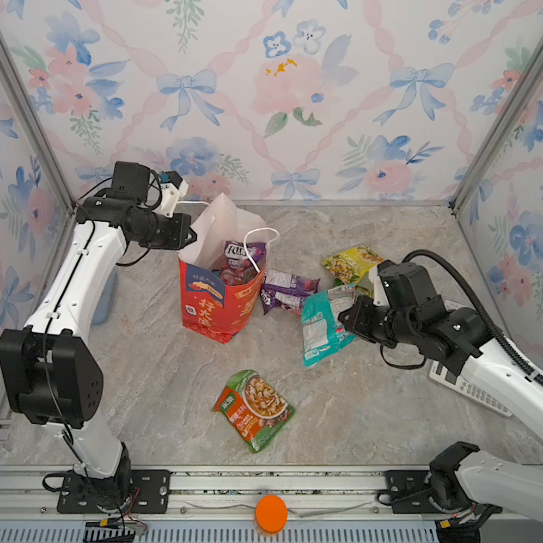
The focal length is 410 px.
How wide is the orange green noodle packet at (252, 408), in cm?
14.6
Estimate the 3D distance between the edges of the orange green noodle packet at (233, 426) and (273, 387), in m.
0.12
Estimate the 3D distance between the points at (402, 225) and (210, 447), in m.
0.80
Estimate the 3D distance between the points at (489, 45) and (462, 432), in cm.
83.6
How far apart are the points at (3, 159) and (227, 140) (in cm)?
54.3
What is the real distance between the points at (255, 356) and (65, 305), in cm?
53.9
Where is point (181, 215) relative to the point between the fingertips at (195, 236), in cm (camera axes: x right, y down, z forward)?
-1.3, -3.6, -10.5
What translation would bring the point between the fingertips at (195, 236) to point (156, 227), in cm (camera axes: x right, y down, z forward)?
-5.3, -1.2, -13.0
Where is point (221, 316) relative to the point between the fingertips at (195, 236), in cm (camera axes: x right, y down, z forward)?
5.4, 17.2, 3.4
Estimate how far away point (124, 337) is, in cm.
95.7
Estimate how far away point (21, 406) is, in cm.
48.0
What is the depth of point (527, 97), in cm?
96.4
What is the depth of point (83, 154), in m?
1.14
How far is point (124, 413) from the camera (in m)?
0.85
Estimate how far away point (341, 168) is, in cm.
118.1
